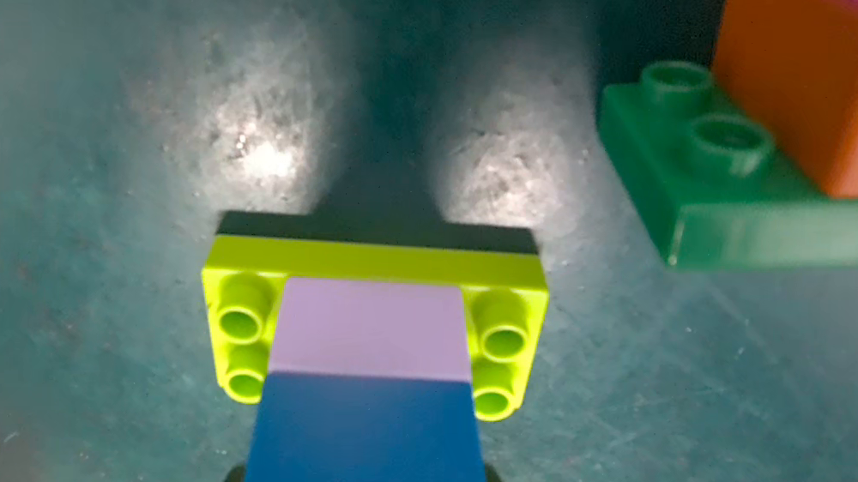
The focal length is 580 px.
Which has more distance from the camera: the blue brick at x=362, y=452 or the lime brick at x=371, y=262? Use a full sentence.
Between the lime brick at x=371, y=262 and the blue brick at x=362, y=452, the object deeper in the scene is the lime brick.
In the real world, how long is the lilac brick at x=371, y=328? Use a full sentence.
The real-world length of the lilac brick at x=371, y=328 comes to approximately 3.0 cm.
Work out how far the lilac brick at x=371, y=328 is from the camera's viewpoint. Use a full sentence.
From the look of it, the lilac brick at x=371, y=328 is 9.1 cm from the camera.
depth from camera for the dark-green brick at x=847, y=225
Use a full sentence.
From the lens, the dark-green brick at x=847, y=225 is about 6.5 cm away.
